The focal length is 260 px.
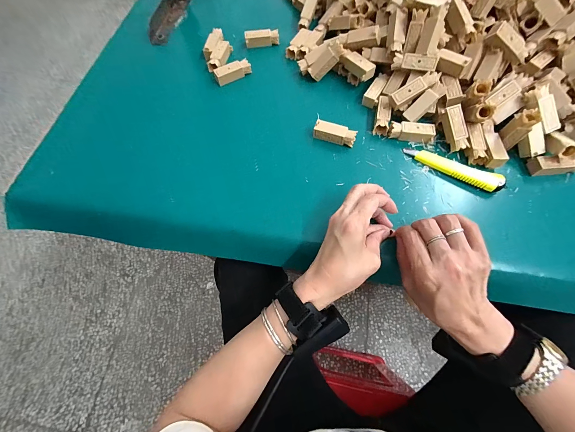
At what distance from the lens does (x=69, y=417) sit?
867mm

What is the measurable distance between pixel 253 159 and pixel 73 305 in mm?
1094

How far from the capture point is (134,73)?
491mm

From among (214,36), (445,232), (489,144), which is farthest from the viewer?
(214,36)

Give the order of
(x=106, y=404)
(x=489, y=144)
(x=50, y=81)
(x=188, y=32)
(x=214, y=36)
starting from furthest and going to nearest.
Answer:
1. (x=50, y=81)
2. (x=106, y=404)
3. (x=188, y=32)
4. (x=214, y=36)
5. (x=489, y=144)

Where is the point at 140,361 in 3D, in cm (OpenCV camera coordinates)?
(-52.3, 51.6, 92.6)

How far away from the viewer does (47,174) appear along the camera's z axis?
0.368 meters

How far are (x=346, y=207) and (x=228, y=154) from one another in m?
0.208

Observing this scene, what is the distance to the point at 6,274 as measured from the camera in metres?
1.061

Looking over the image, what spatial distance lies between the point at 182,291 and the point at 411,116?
0.977 meters

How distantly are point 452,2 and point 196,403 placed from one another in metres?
0.597

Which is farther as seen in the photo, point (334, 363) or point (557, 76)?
point (334, 363)

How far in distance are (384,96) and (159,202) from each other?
1.213ft

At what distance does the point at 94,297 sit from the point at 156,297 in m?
0.251

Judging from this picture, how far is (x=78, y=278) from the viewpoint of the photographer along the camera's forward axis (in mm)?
1055

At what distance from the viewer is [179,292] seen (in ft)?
3.340

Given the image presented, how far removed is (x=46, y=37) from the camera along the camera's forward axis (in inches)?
62.39

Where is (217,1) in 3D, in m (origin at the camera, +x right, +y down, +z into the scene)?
(-0.148, -0.454, 0.551)

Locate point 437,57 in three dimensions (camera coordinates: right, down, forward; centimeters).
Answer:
(21.0, -22.3, 36.6)

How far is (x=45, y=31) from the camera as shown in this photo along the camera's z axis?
160.7 centimetres

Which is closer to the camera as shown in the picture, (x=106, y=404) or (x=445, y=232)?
(x=445, y=232)

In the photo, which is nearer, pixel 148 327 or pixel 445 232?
pixel 445 232

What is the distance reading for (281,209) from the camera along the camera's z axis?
354mm
